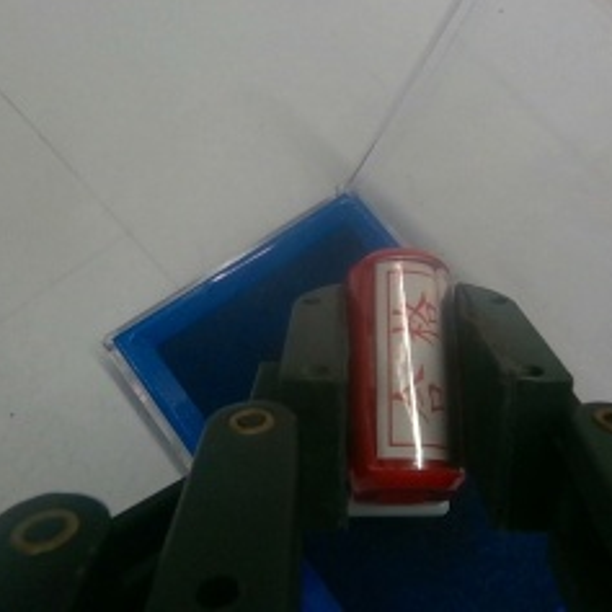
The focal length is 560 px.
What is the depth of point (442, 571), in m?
0.14
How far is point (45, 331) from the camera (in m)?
0.16
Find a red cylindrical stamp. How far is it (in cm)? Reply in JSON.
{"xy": [406, 473], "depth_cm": 8.9}
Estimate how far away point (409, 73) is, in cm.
21.8
